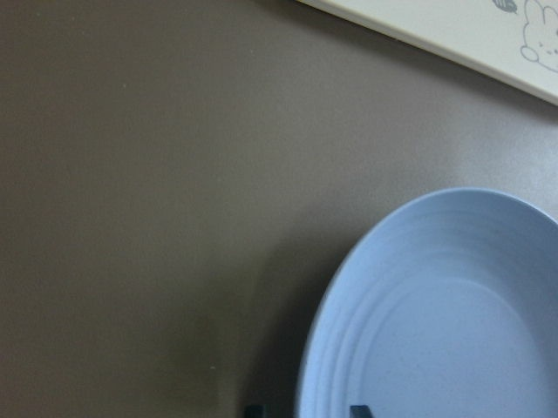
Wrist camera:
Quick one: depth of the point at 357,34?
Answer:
Somewhere near 9.6 inches.
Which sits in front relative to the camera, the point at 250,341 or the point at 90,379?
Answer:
Closer: the point at 90,379
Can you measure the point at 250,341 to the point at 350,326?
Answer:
About 1.8 inches, straight-line.
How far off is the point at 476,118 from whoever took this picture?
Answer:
It's about 10.5 inches away.
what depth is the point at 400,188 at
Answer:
The depth is 9.1 inches.
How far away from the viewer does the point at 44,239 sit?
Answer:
I'd estimate 6.2 inches.
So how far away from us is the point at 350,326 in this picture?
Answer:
That's 7.3 inches.
